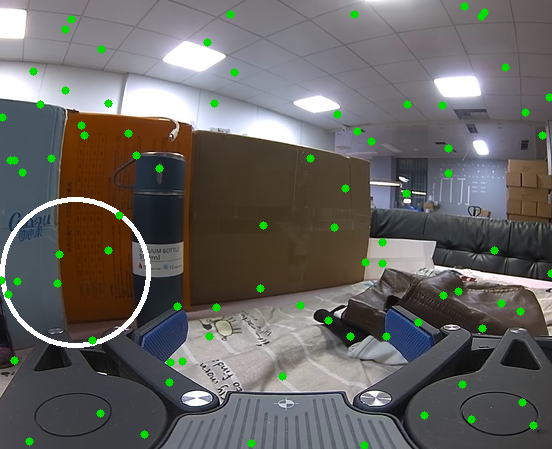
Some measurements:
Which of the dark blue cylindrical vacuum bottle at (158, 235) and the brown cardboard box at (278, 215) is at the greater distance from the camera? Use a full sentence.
Between the dark blue cylindrical vacuum bottle at (158, 235) and the brown cardboard box at (278, 215), the one lying at greater depth is the brown cardboard box.
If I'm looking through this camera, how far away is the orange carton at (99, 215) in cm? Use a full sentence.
From the viewpoint of this photo, the orange carton at (99, 215) is 34.7cm away.
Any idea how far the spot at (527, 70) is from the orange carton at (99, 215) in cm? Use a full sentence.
Measured point to point, the spot at (527, 70) and the orange carton at (99, 215) are 371.6cm apart.
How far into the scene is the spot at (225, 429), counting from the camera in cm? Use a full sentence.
The spot at (225, 429) has a depth from the camera of 5.4cm.
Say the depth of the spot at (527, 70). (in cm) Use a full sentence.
Seen from the camera, the spot at (527, 70) lies at a depth of 207.9cm.
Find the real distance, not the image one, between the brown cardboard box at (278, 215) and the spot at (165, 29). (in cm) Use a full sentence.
Taking depth into account, the brown cardboard box at (278, 215) and the spot at (165, 29) are 302.5cm apart.
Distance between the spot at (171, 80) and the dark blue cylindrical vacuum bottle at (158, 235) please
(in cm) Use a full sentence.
The dark blue cylindrical vacuum bottle at (158, 235) lies at a distance from the spot at (171, 80) of about 432.0cm.
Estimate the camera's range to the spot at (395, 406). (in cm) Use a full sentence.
The depth at the spot at (395, 406) is 5.9cm.
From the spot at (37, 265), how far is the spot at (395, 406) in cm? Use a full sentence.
The Euclidean distance from the spot at (37, 265) to the spot at (395, 406) measures 35.2cm.
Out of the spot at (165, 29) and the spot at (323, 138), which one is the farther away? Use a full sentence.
Given the spot at (165, 29) and the spot at (323, 138), the farther one from the lens is the spot at (323, 138).
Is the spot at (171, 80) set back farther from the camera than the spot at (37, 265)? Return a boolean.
true
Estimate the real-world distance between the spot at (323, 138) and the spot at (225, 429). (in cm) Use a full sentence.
The distance of the spot at (323, 138) from the spot at (225, 429) is about 618.1cm.
